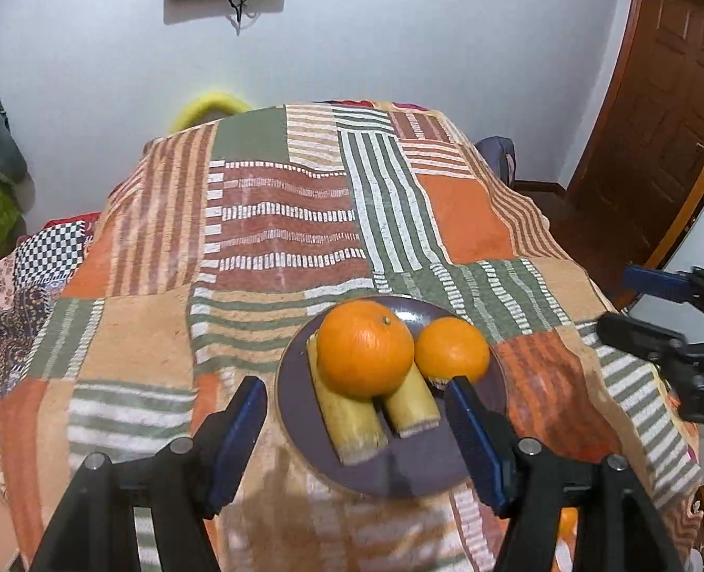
Operator: What's the range from the camera to the spot at pixel [99, 373]? Use cm.
Robot: 22
Operator: The spot at pixel [151, 194] or the spot at pixel [418, 99], farther from camera?
Robot: spot at pixel [418, 99]
Operator: Estimate the distance that separates the spot at pixel [151, 194] and the spot at pixel [99, 373]. Use cm.
Robot: 24
Operator: How long would a straight line from the spot at pixel [132, 435] to the spot at pixel [398, 281] be? Use cm.
Robot: 31
Operator: How far is the spot at pixel [471, 212] located from the spot at pixel [550, 203]? Use cm.
Robot: 183
Operator: Which of the spot at pixel [398, 281] and the spot at pixel [550, 203] is at the greater distance from the camera?
Robot: spot at pixel [550, 203]
